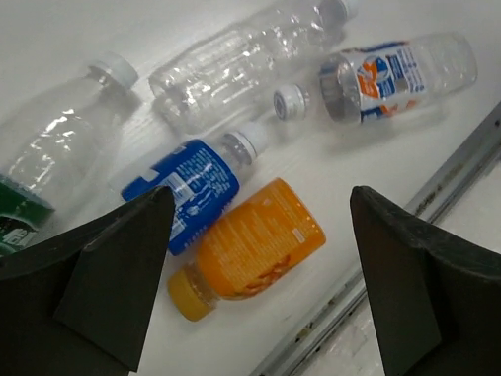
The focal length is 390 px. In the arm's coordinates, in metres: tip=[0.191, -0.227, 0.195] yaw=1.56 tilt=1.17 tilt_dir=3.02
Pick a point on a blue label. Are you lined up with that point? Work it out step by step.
Blue label: pixel (204, 184)
Spot straight below the gripper: (218, 222)
Offset right in the picture ≈ -0.012 m
Offset up in the picture ≈ 0.025 m
Picture right, in the arm's axes = (cos(yaw), sin(yaw)) = (cos(1.56), sin(1.56)) = (0.011, 1.000)
Picture up, in the arm's axes = (-sin(yaw), cos(yaw)) = (-1.000, 0.011)
Move = offset right × picture right + offset up × picture up = -0.012 × (0.011, 1.000) + 0.025 × (-1.000, 0.011) = (-0.025, -0.012) m
Goal = tip + move = (0.191, -0.227) + (-0.025, -0.012) = (0.166, -0.239) m
Distance to move = √((-0.025)² + (-0.012)²) = 0.028 m
Lined up (within 0.02 m)? 0.028 ≥ 0.02, so no
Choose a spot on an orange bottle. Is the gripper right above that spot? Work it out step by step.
Orange bottle: pixel (267, 235)
Spot straight below the gripper: (218, 222)
Offset right in the picture ≈ 0.031 m
Offset up in the picture ≈ -0.010 m
Picture right, in the arm's axes = (cos(yaw), sin(yaw)) = (cos(1.56), sin(1.56)) = (0.011, 1.000)
Picture up, in the arm's axes = (-sin(yaw), cos(yaw)) = (-1.000, 0.011)
Move = offset right × picture right + offset up × picture up = 0.031 × (0.011, 1.000) + (-0.010) × (-1.000, 0.011) = (0.010, 0.031) m
Goal = tip + move = (0.191, -0.227) + (0.010, 0.031) = (0.201, -0.196) m
Distance to move = √(0.010² + 0.031²) = 0.033 m
Lined up (within 0.02 m)? 0.033 ≥ 0.02, so no
